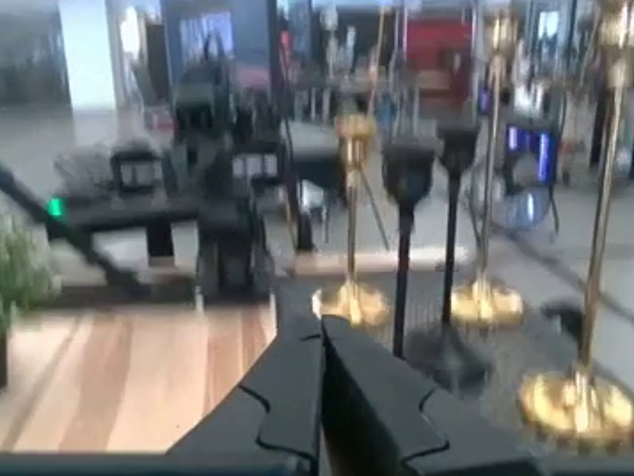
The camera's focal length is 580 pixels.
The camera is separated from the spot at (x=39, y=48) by 3.7 m.
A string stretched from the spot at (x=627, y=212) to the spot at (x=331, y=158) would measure 3.7 m.
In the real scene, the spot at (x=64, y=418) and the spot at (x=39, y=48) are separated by 3.8 m, point to point.
